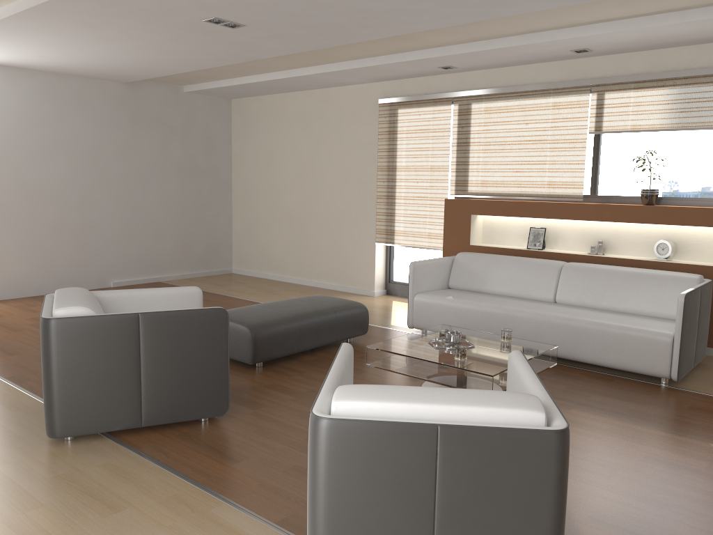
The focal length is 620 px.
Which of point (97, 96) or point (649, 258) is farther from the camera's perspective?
point (97, 96)

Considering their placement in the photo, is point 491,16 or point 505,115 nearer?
point 491,16

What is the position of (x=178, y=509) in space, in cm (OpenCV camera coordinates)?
(-73, 99, 252)

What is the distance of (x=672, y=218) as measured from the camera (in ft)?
16.9

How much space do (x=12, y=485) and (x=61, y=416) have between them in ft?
1.39

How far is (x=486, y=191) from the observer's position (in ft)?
20.8

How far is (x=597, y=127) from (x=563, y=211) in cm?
80

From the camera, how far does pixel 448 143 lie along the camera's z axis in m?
6.59

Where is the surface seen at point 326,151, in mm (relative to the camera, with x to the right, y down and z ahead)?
(-371, -1454, 7747)

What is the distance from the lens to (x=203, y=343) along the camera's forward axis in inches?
130

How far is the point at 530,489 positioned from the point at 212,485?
60.5 inches

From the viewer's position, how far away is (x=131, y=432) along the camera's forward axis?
3274 mm

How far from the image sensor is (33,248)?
6973mm

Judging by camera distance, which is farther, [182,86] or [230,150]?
[230,150]

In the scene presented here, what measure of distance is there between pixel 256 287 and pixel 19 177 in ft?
9.68

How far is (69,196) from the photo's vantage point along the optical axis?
7222 mm

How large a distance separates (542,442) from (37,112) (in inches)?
272

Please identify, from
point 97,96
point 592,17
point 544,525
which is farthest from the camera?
point 97,96

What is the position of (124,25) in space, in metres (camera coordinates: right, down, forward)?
(-1.79, -1.87, 4.76)

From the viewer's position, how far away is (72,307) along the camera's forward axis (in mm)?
3073

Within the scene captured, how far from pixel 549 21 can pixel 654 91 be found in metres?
1.23

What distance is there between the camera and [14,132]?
264 inches

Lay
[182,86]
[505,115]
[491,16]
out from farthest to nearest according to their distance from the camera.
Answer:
[182,86] > [505,115] > [491,16]
